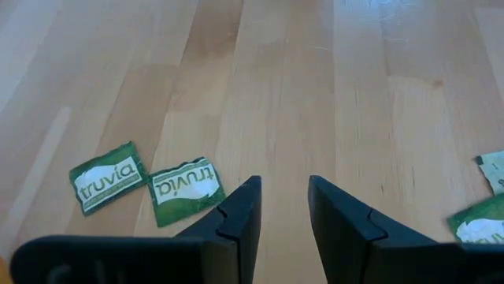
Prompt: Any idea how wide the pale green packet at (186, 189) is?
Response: It measures about 4.9cm.

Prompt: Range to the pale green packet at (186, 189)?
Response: The pale green packet at (186, 189) sits about 18.4cm away.

